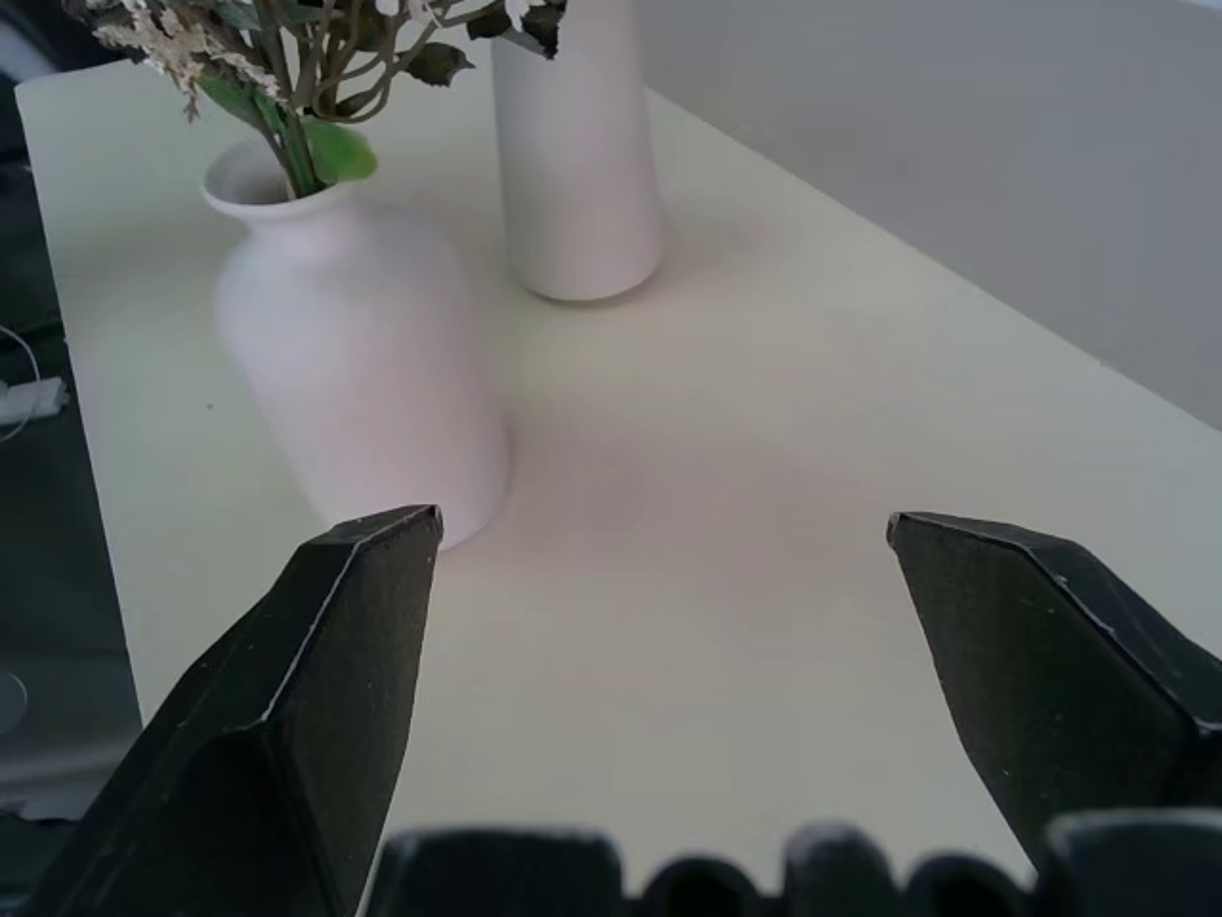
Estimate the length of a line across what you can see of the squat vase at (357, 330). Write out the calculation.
Real size: about 14.4 cm
Endpoints: (262, 144), (463, 539)
Apparent size = sqrt((463 - 262)^2 + (539 - 144)^2) = 443 px
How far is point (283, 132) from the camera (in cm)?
19.2
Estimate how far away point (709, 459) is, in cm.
31.0
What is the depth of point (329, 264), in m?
0.200
